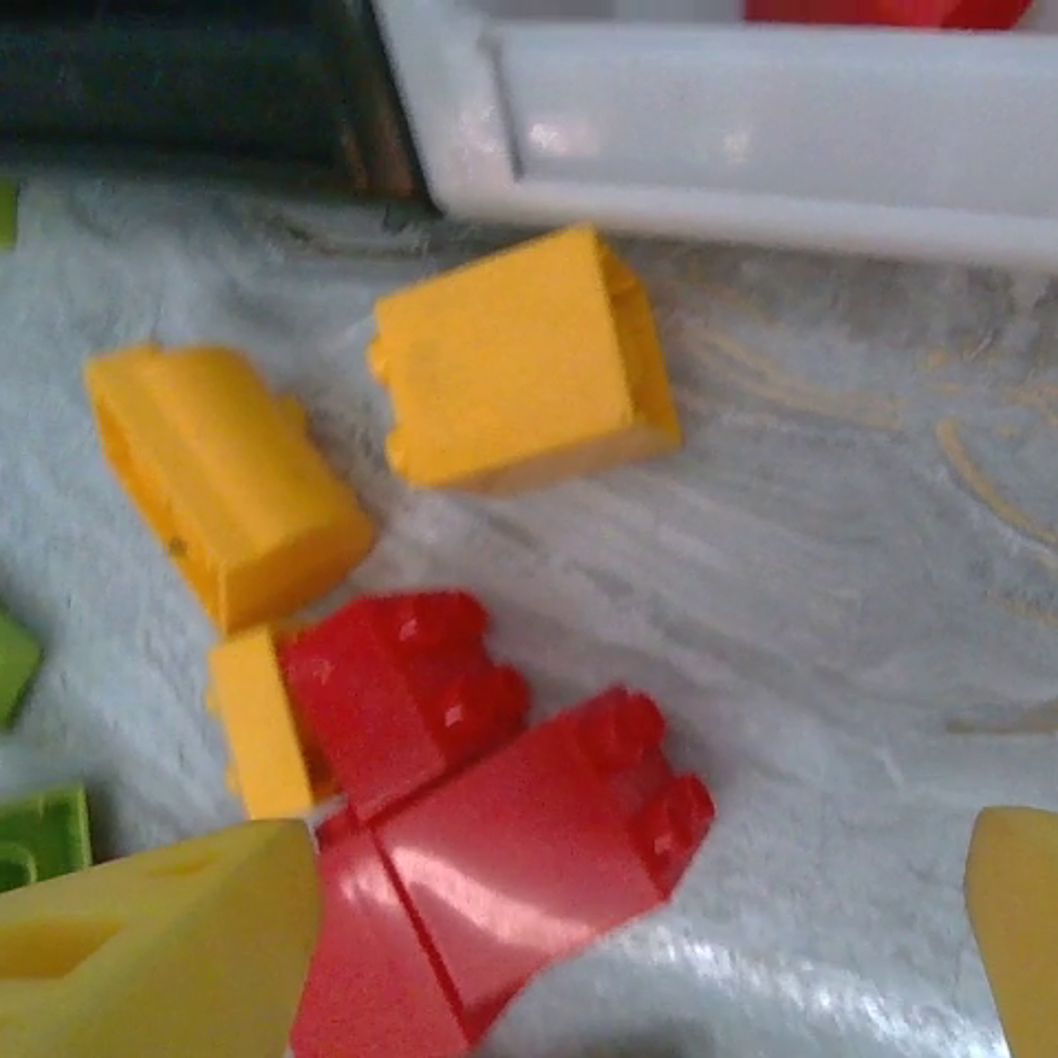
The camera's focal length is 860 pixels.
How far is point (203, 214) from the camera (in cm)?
18.6
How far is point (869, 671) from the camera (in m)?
0.146
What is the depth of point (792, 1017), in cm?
14.9
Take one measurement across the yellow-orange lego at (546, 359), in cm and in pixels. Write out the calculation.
Real span ≈ 4.8 cm
Edges: (394, 401), (656, 330)
Apparent span = √((656 − 394)² + (401 − 330)²) = 271 px
